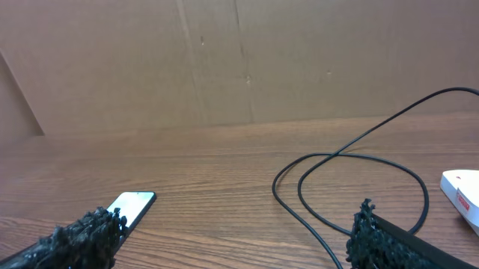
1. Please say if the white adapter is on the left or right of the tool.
Hmm, right.
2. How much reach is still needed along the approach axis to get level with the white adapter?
Around 18.6 cm forward.
